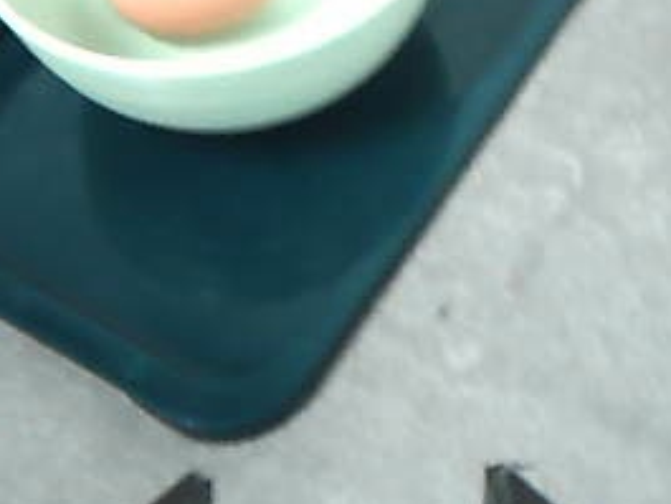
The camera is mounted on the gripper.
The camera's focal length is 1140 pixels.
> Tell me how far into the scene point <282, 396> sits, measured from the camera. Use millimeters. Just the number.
290
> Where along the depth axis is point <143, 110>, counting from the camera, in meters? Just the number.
0.301
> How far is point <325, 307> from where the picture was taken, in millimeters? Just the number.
304
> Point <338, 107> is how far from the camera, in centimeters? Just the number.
34.3
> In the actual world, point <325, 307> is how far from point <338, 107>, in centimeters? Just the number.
7.0
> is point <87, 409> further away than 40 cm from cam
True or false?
False
